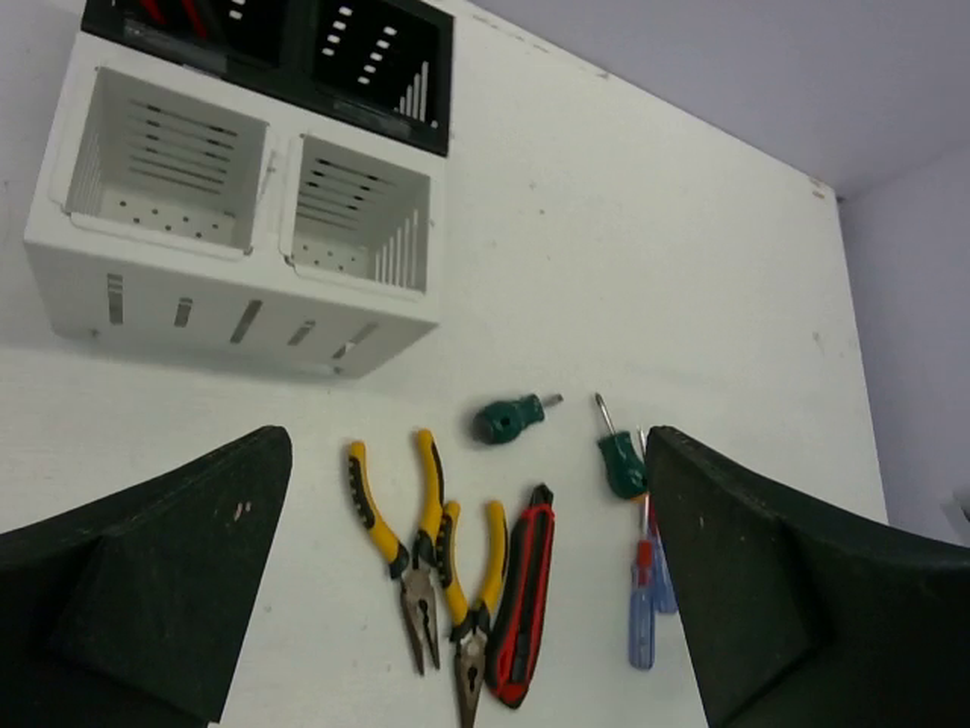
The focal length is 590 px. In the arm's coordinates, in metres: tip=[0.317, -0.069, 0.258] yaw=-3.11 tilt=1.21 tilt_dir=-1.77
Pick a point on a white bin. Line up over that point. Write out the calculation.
White bin: pixel (228, 311)
Spot straight below the gripper: (268, 494)
Error right in the picture ~ -0.043 m
Error up in the picture ~ 0.084 m
Picture right, in the arm's axes = (cos(yaw), sin(yaw)) = (cos(-3.11), sin(-3.11)) = (-1.000, -0.032)
Picture up, in the arm's axes = (-sin(yaw), cos(yaw)) = (0.032, -1.000)
Move = error right * picture right + error up * picture up = -0.043 * (-1.000, -0.032) + 0.084 * (0.032, -1.000) = (0.046, -0.083) m
New position = tip + move = (0.317, -0.069) + (0.046, -0.083) = (0.363, -0.152) m
Distance to move = sqrt(0.046**2 + (-0.083)**2) = 0.095 m
Lined up before the move (within 0.02 m)? 0.095 >= 0.02, so no
